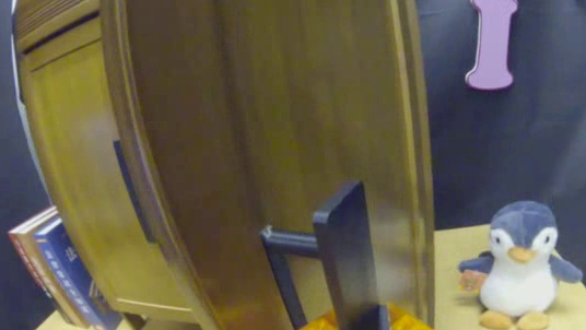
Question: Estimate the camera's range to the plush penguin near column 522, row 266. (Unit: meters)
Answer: I'd say 0.386 m.

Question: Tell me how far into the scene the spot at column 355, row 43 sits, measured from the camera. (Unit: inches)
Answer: Depth: 8.6 in.

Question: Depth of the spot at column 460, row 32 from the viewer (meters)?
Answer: The depth is 0.726 m.

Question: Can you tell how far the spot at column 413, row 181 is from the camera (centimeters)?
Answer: 33.2 cm or so.

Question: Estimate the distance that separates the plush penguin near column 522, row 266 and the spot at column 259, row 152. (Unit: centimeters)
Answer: The distance is about 43.5 cm.

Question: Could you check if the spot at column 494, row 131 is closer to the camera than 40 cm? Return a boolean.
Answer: false

